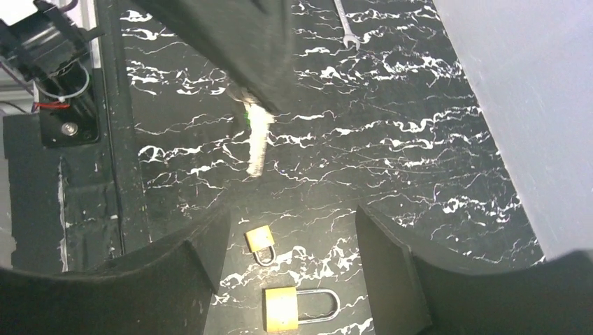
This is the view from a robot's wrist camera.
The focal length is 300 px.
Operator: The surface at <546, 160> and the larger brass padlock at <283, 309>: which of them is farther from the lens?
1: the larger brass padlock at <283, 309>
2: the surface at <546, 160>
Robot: 2
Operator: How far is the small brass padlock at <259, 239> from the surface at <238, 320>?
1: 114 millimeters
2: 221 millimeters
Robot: 1
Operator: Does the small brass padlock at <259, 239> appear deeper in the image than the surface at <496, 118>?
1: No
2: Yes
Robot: 1
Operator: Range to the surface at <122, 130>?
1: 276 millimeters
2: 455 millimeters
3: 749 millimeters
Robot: 2
